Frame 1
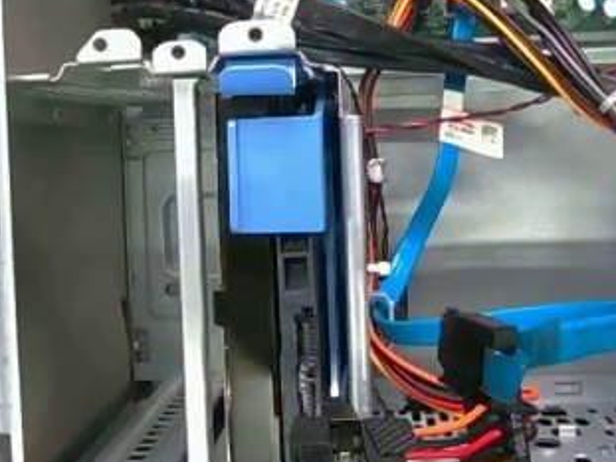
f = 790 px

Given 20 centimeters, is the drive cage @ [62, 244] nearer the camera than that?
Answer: No
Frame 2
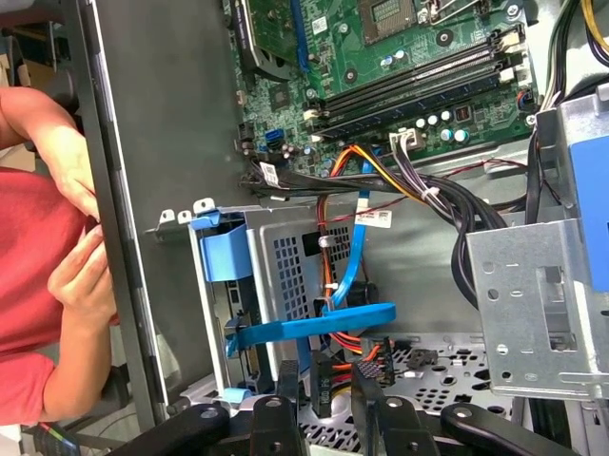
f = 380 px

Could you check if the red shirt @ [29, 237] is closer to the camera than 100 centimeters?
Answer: Yes
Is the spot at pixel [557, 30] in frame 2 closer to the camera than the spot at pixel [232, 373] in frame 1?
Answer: No
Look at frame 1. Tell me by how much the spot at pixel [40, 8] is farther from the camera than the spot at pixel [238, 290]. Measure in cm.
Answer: 3.4 centimeters
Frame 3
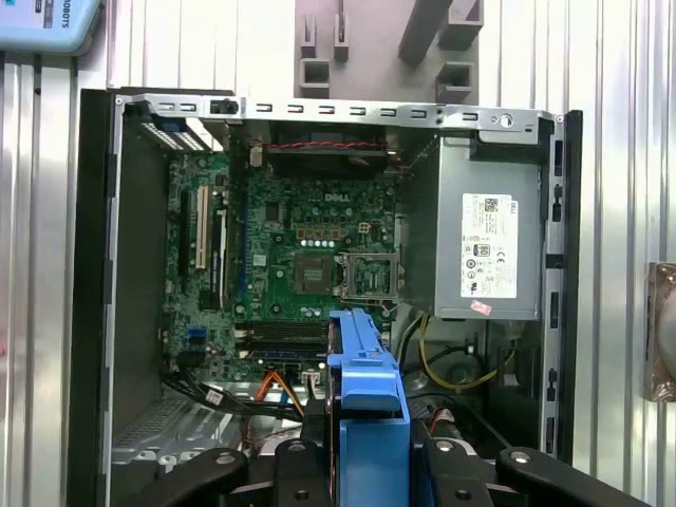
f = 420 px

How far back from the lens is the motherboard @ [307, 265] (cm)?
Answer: 45.0 centimeters
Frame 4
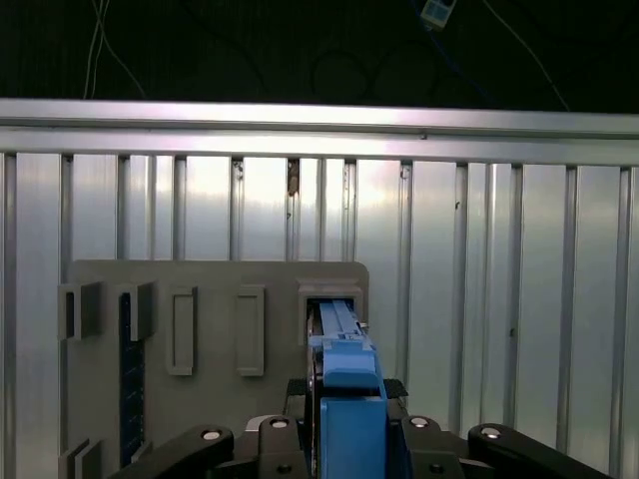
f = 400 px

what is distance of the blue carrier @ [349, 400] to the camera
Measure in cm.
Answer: 12.4 centimeters
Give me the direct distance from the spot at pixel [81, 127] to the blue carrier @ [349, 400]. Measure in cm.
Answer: 26.9 centimeters
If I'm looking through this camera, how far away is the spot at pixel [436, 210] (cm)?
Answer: 28.3 centimeters
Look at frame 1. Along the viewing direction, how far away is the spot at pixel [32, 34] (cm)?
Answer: 21.2 centimeters
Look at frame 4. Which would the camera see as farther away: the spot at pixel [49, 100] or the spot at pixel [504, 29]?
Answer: The spot at pixel [504, 29]
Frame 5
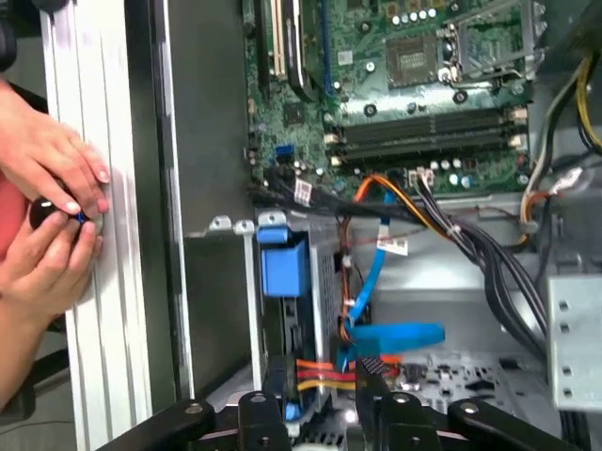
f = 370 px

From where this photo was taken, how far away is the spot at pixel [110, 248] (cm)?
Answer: 45.7 centimeters
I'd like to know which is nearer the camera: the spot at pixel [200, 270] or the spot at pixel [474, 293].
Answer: The spot at pixel [200, 270]
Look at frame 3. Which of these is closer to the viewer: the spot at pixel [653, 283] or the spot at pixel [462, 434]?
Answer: The spot at pixel [462, 434]
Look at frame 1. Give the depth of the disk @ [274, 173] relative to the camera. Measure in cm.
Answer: 17.7 centimeters
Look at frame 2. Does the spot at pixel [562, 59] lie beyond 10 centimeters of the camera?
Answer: Yes
